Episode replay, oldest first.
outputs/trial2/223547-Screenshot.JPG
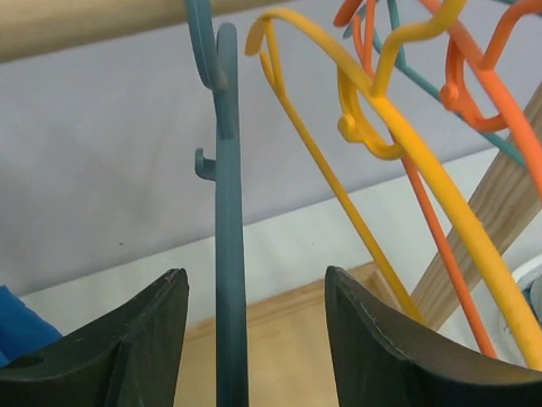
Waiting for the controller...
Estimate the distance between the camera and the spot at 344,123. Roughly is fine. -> 215 mm.
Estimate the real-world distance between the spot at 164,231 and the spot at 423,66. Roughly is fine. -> 467 mm.
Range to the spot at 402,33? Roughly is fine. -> 175 mm.
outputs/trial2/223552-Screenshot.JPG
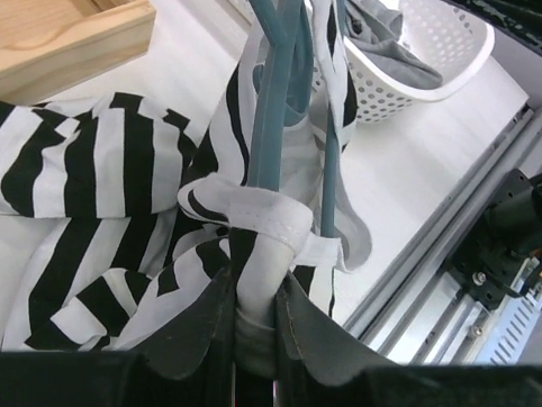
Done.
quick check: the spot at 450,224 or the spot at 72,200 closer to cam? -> The spot at 72,200.
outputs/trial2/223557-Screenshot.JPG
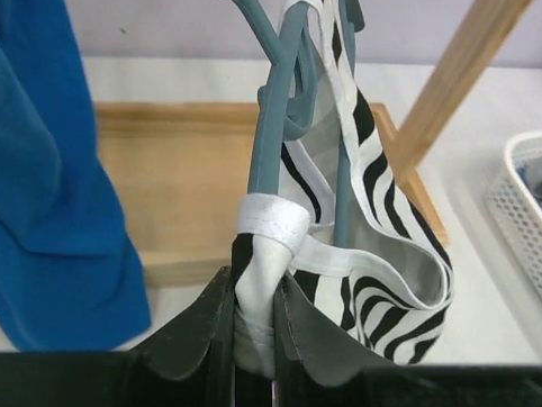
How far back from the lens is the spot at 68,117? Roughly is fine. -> 372 mm.
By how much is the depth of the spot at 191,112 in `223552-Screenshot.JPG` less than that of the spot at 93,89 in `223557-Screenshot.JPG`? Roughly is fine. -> 226 mm.
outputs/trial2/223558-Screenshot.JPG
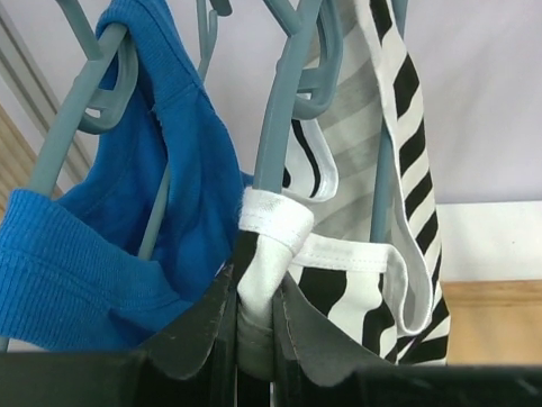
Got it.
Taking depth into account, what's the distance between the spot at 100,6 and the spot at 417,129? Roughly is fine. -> 390 mm.
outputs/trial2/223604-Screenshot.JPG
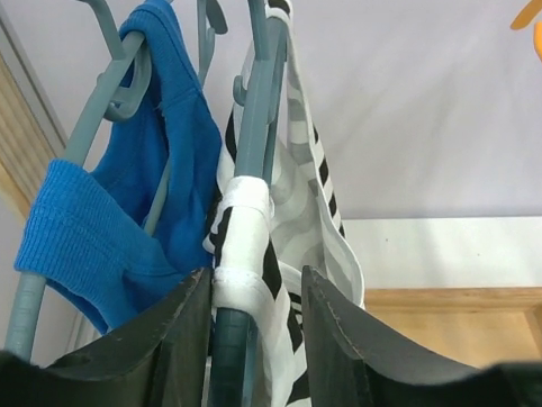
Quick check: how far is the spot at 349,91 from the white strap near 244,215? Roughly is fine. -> 473 mm.
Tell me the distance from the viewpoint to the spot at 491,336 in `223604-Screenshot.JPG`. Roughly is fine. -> 619 mm.
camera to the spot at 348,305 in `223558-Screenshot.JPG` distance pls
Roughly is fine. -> 180 mm.
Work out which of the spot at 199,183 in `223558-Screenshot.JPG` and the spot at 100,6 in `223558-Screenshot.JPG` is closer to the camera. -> The spot at 199,183 in `223558-Screenshot.JPG`.
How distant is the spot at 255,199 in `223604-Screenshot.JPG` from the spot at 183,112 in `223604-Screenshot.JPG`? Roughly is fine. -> 124 mm.
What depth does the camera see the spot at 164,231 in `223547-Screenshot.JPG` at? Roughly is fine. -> 702 mm.
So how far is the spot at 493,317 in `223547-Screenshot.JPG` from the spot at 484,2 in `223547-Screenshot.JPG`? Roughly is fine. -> 448 mm.
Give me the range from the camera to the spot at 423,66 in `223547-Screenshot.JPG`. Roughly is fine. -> 663 mm.
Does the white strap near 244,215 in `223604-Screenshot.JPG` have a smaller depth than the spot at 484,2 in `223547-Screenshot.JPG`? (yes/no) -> Yes.
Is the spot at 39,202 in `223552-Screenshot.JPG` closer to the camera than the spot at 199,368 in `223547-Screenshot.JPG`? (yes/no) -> Yes.
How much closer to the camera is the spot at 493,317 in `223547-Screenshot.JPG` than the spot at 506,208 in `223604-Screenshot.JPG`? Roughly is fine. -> 103 mm.
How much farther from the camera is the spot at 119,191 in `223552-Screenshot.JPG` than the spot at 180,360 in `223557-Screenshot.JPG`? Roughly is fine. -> 224 mm.
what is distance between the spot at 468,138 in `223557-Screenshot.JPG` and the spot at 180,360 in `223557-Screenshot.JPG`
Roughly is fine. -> 732 mm.
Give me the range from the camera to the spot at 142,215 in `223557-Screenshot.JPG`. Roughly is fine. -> 509 mm.
